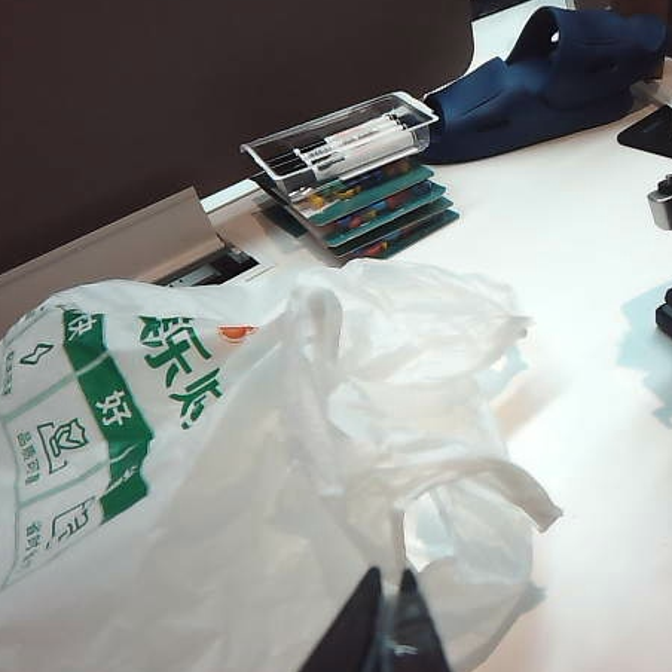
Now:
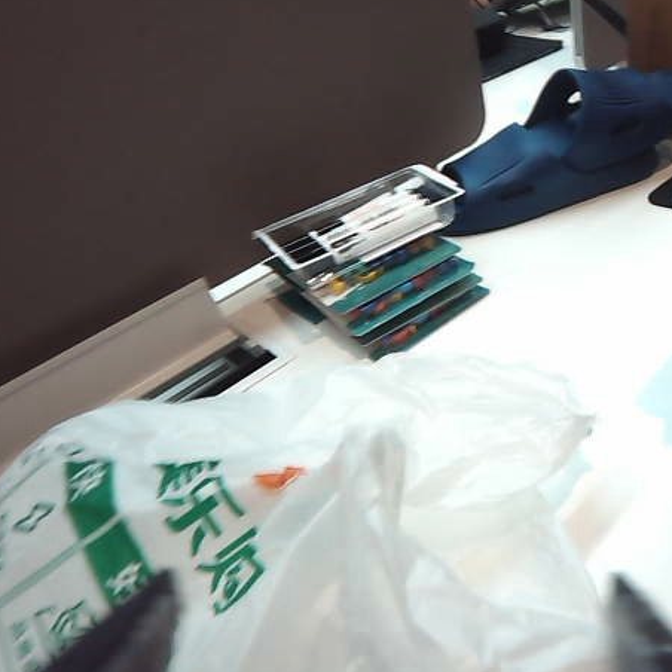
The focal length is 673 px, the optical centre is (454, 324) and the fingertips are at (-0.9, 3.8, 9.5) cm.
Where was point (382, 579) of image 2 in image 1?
[311, 395]
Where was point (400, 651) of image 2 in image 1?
[320, 446]
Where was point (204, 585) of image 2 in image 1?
[176, 409]
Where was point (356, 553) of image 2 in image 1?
[291, 377]
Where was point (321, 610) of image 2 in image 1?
[266, 427]
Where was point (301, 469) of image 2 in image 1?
[258, 327]
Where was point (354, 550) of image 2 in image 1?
[290, 375]
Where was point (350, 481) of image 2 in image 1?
[291, 326]
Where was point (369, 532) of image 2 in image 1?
[302, 361]
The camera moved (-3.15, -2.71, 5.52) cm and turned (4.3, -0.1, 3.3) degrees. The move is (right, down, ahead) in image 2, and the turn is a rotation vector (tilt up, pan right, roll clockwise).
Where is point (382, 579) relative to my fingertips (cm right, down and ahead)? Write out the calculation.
Match in image 1: (311, 395)
Lens distortion: small
Without the rotation = (311, 395) rotated by (-4.3, 0.1, -3.3) degrees = (316, 455)
Shift in y = 455 − 579 = -124 px
Pixels from centre = 455 − 324 = 131 px
Depth = (focal length × move down − pixels from centre × move ahead) ÷ shift = (673 × (-2.71) − 131 × 5.52) ÷ (-124) = (-1823.83 − 723.12) ÷ (-124) = -2546.95 ÷ (-124) = 20.5 cm
Right of the camera = (x − centre x) × depth ÷ focal length = (382 − 454) × 20.5 ÷ 673 = -2.2 cm
Down from the camera = (y − centre y) × depth ÷ focal length = (579 − 324) × 20.5 ÷ 673 = 7.8 cm
Offset = (right, down, depth) − fingertips = (-2.2, 7.8, 20.5) − (-0.9, 3.8, 9.5) = (-1.3, 4.0, 11.0) cm
Between the fingers? no
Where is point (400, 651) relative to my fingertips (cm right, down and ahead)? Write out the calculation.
Match in image 1: (320, 446)
Lens distortion: small
Without the rotation = (320, 446) rotated by (-4.3, 0.1, -3.3) degrees = (328, 507)
Shift in y = 507 − 651 = -144 px
Pixels from centre = 507 − 324 = 183 px
Depth = (focal length × move down − pixels from centre × move ahead) ÷ shift = (673 × (-2.71) − 183 × 5.52) ÷ (-144) = (-1823.83 − 1010.16) ÷ (-144) = -2833.99 ÷ (-144) = 19.7 cm
Right of the camera = (x − centre x) × depth ÷ focal length = (400 − 454) × 19.7 ÷ 673 = -1.6 cm
Down from the camera = (y − centre y) × depth ÷ focal length = (651 − 324) × 19.7 ÷ 673 = 9.6 cm
Offset = (right, down, depth) − fingertips = (-1.6, 9.6, 19.7) − (-0.9, 3.8, 9.5) = (-0.7, 5.8, 10.2) cm
Between the fingers? no
